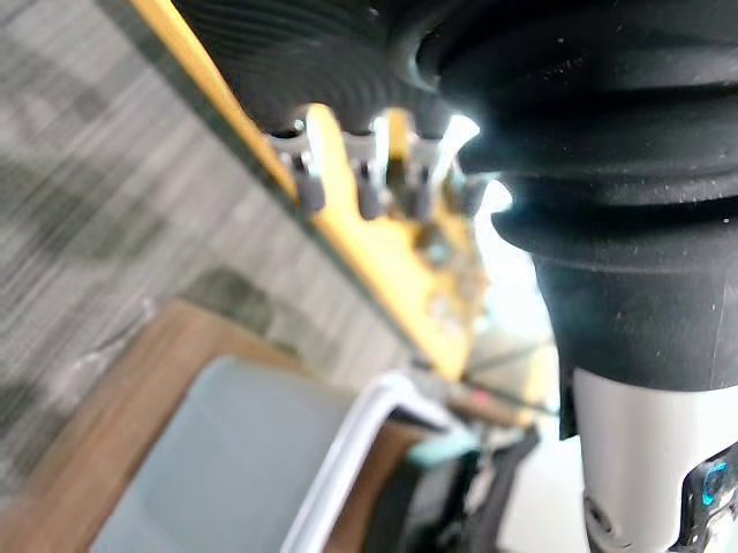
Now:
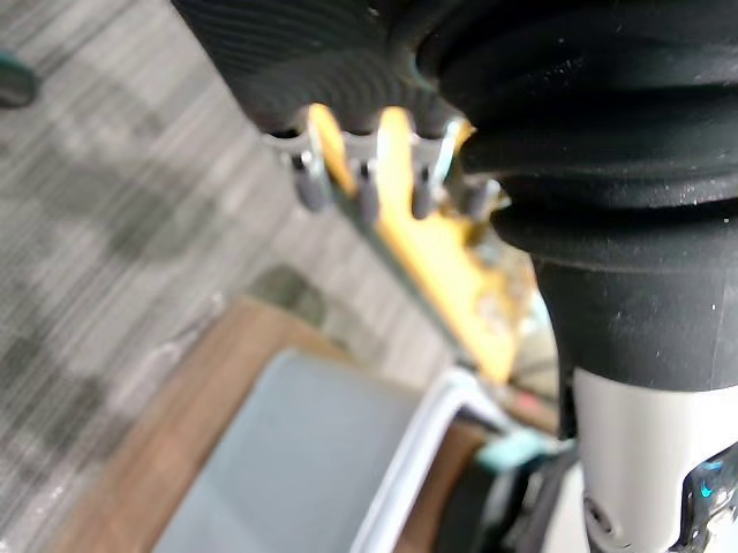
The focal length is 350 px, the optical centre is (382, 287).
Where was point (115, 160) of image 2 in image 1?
[28, 156]
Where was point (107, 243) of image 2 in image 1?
[19, 246]
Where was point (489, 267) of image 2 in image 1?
[439, 268]
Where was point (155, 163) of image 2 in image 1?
[74, 159]
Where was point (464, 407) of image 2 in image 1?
[397, 407]
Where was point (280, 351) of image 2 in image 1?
[217, 358]
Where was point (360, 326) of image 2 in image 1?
[310, 329]
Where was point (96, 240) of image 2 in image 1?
[6, 242]
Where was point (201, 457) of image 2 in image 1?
[128, 473]
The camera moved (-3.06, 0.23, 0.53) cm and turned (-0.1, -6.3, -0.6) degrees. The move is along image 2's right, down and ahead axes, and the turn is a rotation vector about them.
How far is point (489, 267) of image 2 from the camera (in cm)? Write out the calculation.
In image 1: (439, 268)
Lens distortion: small
Corrected for the turn = (439, 268) rotated by (0.1, 6.3, 0.6) degrees = (480, 268)
Disparity in x = 480 - 489 = -9 px, too small to triangulate
Depth by eye ≈ 92.9 cm
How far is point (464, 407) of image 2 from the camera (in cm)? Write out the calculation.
In image 1: (397, 407)
Lens distortion: small
Corrected for the turn = (397, 407) rotated by (0.1, 6.3, 0.6) degrees = (435, 408)
Disparity in x = 435 - 464 = -29 px
Pixels from centre = 435 - 382 = 53 px
Depth = (focal length × move right - pixels from centre × move ahead) / disparity = (350 × (-3.06) - 53 × 0.53) / (-29) = (-1071 - 28.09) / (-29) = -1099.09 / (-29) = 37.9 cm
